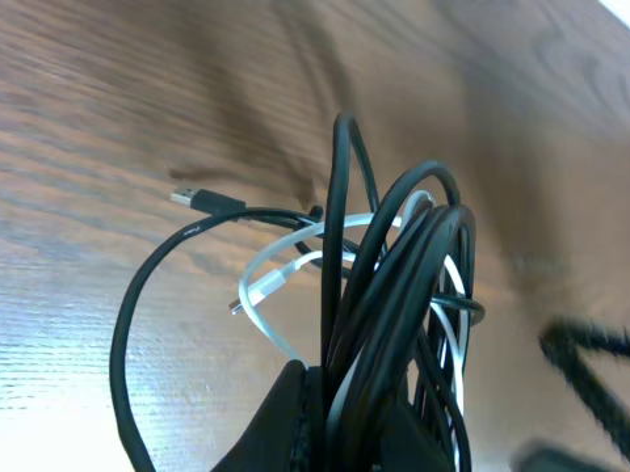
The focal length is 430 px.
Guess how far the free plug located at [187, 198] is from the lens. About 26.0 centimeters from the camera.
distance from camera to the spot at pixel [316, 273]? It's roughly 30.9 centimeters from the lens.
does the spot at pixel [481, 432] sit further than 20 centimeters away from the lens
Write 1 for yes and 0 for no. 1
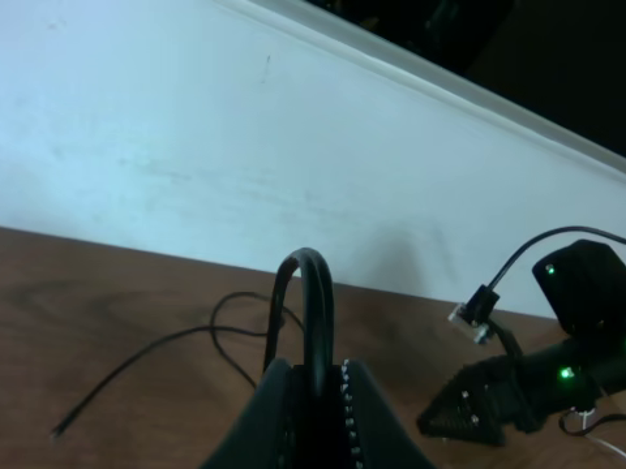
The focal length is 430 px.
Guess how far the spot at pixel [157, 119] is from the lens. About 47.8 centimeters from the camera.
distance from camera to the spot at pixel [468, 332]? It's roughly 41.9 centimeters from the lens.
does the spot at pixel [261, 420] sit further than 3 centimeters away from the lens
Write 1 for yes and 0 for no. 1
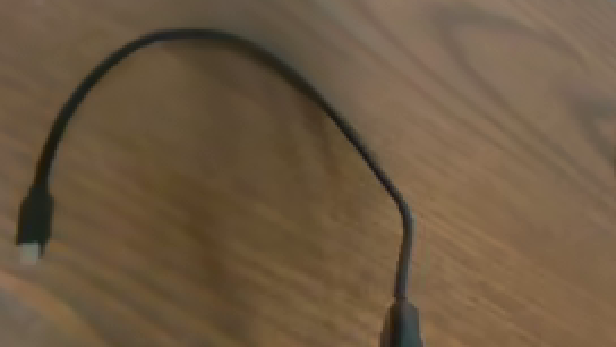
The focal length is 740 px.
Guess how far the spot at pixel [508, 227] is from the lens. About 41.7 centimeters from the camera.
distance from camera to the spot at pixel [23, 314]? It's roughly 31.9 centimeters from the lens.
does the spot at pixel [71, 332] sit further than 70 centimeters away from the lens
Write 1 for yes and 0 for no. 0
